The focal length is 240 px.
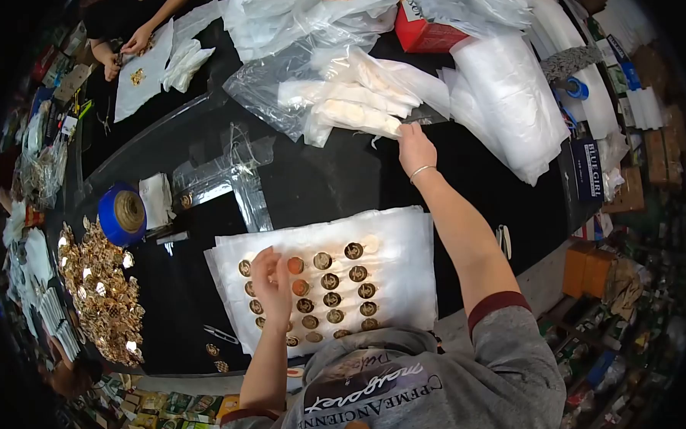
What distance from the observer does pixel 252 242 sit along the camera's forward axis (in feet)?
1.527

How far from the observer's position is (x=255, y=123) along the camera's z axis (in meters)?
0.471

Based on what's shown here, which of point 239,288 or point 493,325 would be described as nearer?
point 493,325

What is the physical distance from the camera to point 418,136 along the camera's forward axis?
0.422 metres

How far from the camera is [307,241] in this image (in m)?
0.472

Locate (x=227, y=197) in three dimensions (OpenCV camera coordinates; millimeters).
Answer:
(-255, -38, 471)

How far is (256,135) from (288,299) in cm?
34.8

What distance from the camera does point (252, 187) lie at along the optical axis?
1.576 ft

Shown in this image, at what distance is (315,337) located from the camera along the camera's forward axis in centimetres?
48.7

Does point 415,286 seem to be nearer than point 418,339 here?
No

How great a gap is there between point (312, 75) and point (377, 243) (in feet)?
1.249

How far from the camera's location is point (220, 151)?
1.528 feet

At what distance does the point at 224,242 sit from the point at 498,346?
516 millimetres

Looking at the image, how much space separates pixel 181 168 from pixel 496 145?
0.767 meters

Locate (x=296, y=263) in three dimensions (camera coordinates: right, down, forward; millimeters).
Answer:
(-97, 101, 477)

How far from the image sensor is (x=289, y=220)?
49.6 cm

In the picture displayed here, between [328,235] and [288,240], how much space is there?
0.084 m

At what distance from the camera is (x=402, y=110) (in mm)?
478

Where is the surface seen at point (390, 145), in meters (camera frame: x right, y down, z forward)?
(0.104, -0.152, 0.491)

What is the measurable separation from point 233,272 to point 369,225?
316 mm
